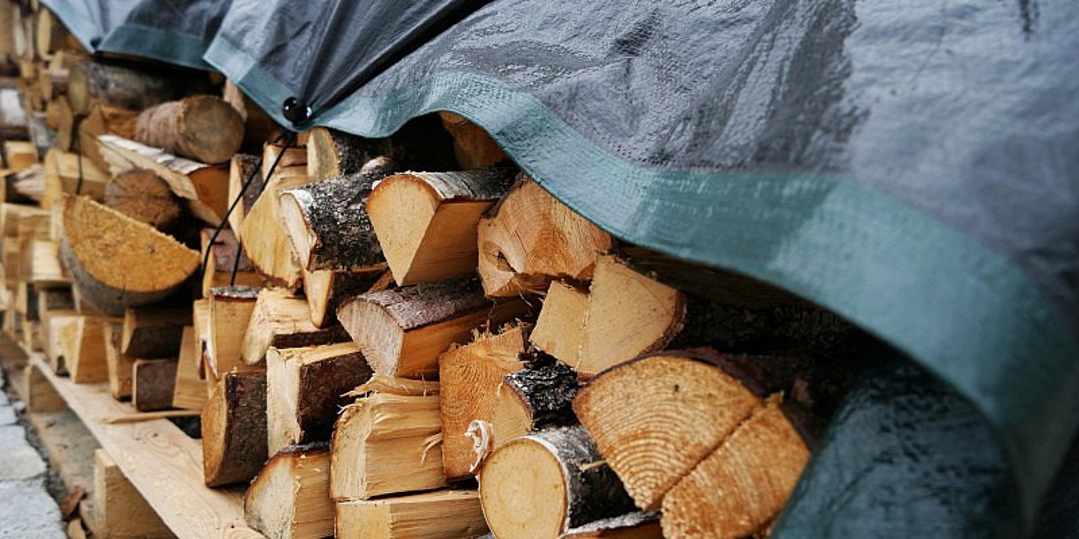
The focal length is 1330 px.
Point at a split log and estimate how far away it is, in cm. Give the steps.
Pixel: (665, 415)
Edges: (599, 448), (751, 375)
Apparent size = sqrt((751 - 599)**2 + (448 - 375)**2) = 169 px
True size ~ 14.6 cm
Distance = focal length * true size / apparent size = 1330 * 14.6 / 169 = 114.9 cm
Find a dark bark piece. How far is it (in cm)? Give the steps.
Pixel: (130, 85)
Edges: (68, 88), (208, 82)
Apparent size = sqrt((208 - 68)**2 + (88 - 82)**2) = 140 px
True size ~ 23.9 cm
Distance = focal length * true size / apparent size = 1330 * 23.9 / 140 = 227.0 cm
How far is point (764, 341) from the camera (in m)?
1.252
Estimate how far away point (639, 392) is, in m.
1.171
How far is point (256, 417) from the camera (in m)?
1.649
